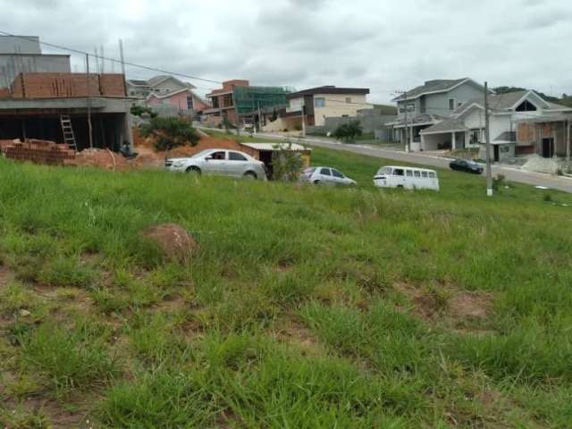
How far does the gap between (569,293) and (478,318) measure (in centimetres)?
115

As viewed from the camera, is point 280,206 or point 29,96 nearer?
point 280,206

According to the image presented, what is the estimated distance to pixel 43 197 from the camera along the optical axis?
230 inches

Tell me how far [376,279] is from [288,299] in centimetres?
105

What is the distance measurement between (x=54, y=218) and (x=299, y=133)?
241ft

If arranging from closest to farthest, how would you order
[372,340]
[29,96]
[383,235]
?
[372,340] → [383,235] → [29,96]

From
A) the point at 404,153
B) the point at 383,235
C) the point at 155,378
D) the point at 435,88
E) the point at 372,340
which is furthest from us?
the point at 435,88

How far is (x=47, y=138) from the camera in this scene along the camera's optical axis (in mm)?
27406

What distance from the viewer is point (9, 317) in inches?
132

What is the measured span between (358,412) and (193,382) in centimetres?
90

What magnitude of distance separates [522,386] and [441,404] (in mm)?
623

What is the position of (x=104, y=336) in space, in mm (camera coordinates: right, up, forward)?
(-1124, -754, 3199)

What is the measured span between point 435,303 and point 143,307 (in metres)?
2.43

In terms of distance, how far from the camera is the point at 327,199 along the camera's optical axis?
9414 millimetres

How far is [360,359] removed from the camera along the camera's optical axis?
10.7ft

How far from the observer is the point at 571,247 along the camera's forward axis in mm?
7172

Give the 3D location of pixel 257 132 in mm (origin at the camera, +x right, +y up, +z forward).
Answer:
(-4134, 12010, 76000)

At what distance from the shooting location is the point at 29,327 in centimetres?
322

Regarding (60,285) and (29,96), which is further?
(29,96)

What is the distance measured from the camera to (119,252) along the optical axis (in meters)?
4.55

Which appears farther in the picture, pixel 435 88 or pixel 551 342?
pixel 435 88

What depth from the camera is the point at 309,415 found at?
2.56m

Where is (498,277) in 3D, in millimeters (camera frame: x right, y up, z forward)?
(2121, -630, 5172)
